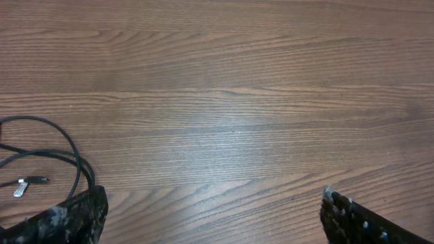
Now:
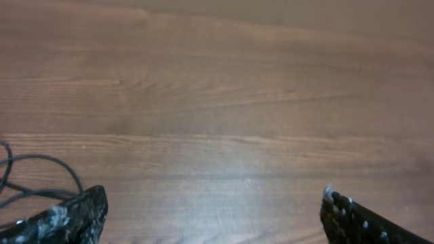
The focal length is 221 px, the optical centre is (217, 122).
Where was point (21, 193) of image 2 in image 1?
[17, 154]
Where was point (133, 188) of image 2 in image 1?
[125, 144]
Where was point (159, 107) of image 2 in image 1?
[144, 60]
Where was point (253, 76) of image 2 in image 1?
[245, 20]
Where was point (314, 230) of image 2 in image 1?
[300, 176]
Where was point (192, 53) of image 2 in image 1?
out of view
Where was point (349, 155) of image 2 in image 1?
[341, 103]
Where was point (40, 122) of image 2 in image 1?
[20, 82]
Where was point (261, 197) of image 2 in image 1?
[251, 147]
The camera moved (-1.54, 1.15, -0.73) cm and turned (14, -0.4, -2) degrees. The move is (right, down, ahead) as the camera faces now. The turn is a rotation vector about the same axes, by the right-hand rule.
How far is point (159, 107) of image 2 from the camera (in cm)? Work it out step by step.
Same point in image 1: (144, 60)
Lens distortion: small
Corrected for the turn = (144, 60) rotated by (-14, 0.4, 2) degrees = (150, 113)
Shift in x = 150 - 159 = -9 px, too small to triangulate
Depth: about 41.3 cm
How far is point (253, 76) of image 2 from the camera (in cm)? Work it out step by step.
Same point in image 1: (245, 20)
Lens distortion: small
Corrected for the turn = (245, 20) rotated by (-14, 0.4, 2) degrees = (247, 81)
Shift in x = 247 - 253 = -6 px, too small to triangulate
Depth: about 50.1 cm
